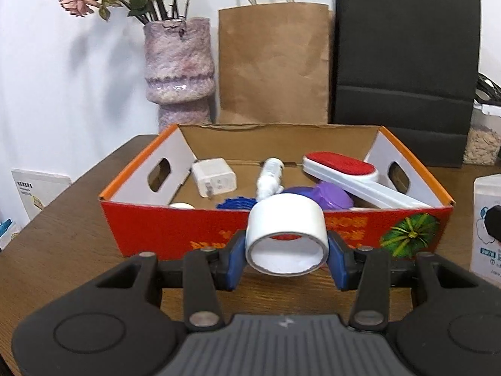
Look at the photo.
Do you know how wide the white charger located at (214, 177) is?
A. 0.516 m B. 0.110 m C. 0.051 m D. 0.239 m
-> C
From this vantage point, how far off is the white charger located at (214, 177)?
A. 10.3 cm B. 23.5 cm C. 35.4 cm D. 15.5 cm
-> C
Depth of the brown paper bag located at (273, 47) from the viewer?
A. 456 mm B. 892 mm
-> A
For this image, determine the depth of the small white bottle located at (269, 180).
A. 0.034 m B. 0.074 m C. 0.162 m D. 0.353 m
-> D
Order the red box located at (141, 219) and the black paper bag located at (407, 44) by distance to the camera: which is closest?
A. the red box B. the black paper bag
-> A
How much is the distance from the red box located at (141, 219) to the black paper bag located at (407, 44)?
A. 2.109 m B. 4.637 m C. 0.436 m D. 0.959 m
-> C
